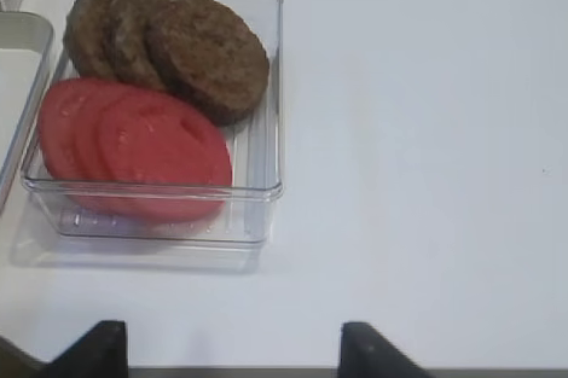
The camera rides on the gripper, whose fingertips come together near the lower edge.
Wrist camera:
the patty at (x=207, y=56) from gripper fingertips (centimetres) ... 26.9
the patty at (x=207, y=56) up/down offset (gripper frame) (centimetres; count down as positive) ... -4.2
